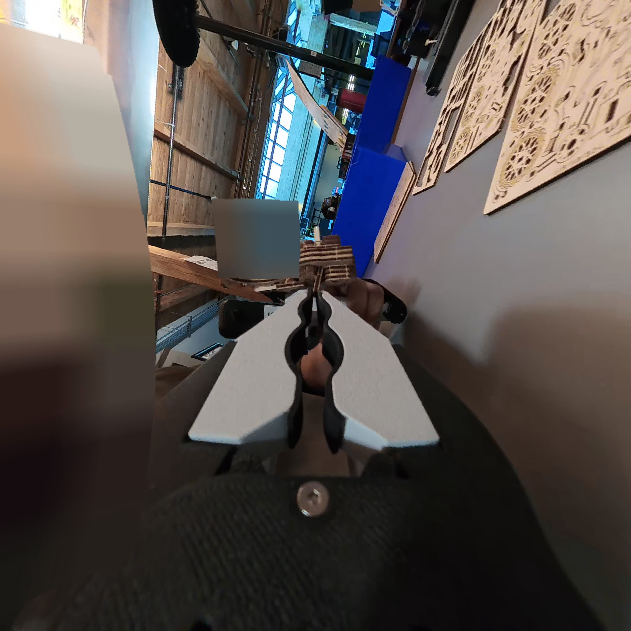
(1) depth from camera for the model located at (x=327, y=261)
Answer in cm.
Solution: 15.5 centimeters
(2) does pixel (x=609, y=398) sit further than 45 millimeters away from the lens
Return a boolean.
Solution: True
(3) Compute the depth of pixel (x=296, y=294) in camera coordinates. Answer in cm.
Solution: 12.4 centimeters
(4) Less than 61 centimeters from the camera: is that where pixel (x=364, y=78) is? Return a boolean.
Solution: False
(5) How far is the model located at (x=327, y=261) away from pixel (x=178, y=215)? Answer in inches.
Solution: 206.9 inches
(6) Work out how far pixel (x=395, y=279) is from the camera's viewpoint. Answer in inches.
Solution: 14.6 inches
